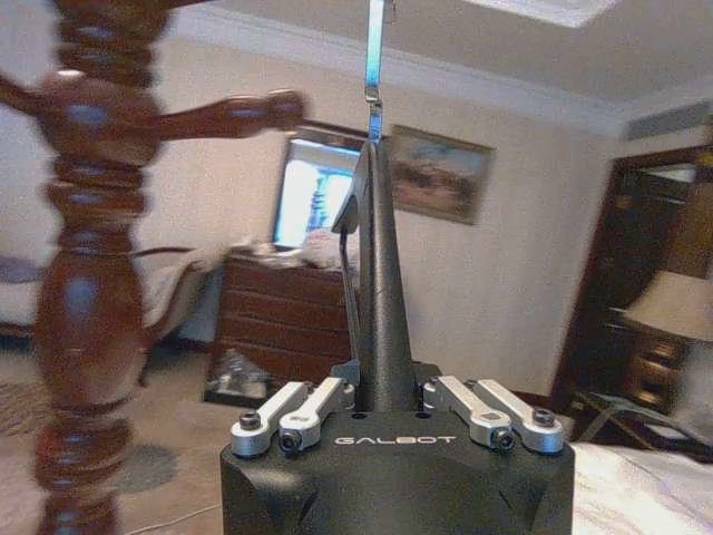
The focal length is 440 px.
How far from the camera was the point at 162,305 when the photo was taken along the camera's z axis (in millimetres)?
2654

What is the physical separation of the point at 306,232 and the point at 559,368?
233.9 cm

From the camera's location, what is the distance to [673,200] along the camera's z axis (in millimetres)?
3099

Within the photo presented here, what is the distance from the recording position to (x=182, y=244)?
3321mm

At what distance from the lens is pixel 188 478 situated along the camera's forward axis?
1988 millimetres

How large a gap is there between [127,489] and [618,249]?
11.638 feet

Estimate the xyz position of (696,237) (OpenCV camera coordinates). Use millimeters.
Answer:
(1966, -203, 2509)

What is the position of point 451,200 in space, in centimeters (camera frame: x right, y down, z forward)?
(74.1, -57.1, 343.2)

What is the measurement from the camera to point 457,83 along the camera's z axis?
3293mm

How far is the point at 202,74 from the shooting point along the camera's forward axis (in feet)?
10.324

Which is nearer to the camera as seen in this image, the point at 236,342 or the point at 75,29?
the point at 75,29

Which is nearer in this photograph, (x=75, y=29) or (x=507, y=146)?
(x=75, y=29)

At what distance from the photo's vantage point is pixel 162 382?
2833 millimetres

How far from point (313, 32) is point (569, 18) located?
1.675 metres

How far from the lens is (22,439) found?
6.616 feet

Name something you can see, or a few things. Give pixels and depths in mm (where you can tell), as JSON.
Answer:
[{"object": "wooden coat stand", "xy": [84, 280], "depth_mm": 334}, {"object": "hanger", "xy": [379, 280]}]

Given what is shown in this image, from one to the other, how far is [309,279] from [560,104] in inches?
93.54

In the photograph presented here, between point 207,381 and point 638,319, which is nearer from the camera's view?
point 638,319
